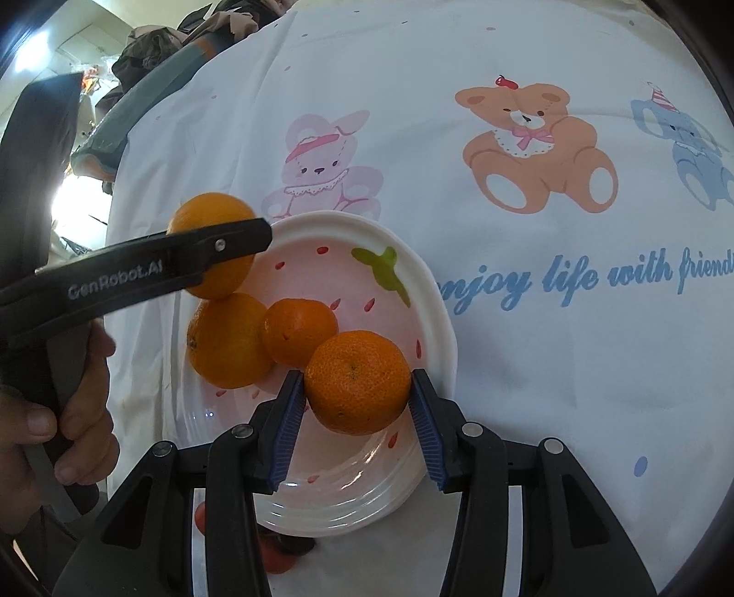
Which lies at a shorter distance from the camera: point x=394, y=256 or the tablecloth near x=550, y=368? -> The tablecloth near x=550, y=368
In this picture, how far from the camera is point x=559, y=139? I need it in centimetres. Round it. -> 12 centimetres
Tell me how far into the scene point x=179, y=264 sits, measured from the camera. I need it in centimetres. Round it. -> 9 centimetres
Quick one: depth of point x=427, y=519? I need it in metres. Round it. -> 0.11 metres
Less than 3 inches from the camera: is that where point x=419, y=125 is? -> No
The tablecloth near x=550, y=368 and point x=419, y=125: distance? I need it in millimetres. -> 181 millimetres
